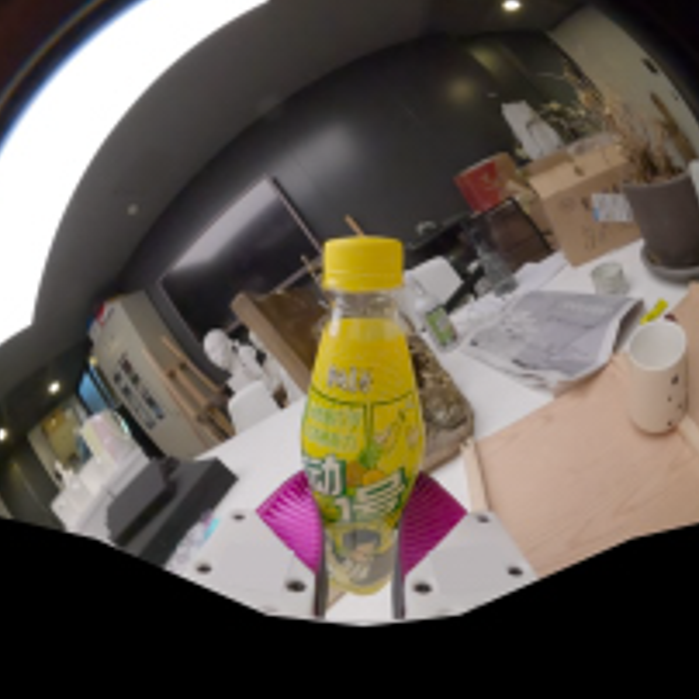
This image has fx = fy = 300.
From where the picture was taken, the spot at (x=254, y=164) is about 2162 millimeters away.
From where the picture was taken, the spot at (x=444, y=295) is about 1627 millimeters away.
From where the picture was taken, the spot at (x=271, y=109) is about 1952 millimeters away.
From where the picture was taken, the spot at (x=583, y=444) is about 277 millimeters away.
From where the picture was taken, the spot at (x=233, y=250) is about 2370 millimeters away.
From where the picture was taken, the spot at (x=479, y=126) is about 1836 millimeters away.
